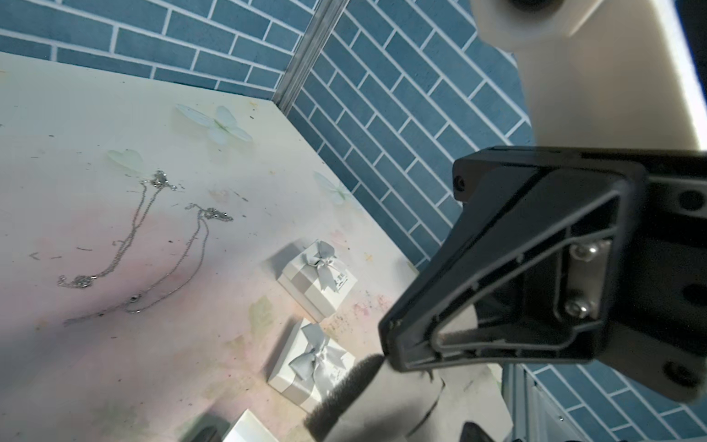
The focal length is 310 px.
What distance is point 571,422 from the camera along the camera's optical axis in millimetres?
607

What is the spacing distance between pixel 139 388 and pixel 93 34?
1.338 feet

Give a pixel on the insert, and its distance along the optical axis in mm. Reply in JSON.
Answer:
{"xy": [385, 416], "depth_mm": 92}

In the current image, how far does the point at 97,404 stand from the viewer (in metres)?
0.184

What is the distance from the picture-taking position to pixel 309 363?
27.5 centimetres

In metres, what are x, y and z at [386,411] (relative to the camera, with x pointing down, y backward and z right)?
(0.057, -0.093, 0.010)

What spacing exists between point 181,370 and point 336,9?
65.3 cm

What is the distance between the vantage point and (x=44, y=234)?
232 millimetres

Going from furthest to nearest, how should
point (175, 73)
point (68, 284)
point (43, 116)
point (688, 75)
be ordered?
point (175, 73) → point (43, 116) → point (68, 284) → point (688, 75)

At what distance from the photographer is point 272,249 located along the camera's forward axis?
1.253 ft

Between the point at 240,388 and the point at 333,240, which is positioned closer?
the point at 240,388

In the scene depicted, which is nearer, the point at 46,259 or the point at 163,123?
the point at 46,259

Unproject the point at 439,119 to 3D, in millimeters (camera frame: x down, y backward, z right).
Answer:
(-175, -612, 161)

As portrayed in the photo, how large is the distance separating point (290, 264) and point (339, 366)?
114 millimetres

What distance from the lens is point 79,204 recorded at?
266mm

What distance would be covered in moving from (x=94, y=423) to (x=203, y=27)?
1.651 ft

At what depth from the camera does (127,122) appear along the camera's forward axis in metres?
0.367

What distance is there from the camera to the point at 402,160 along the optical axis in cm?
65.6
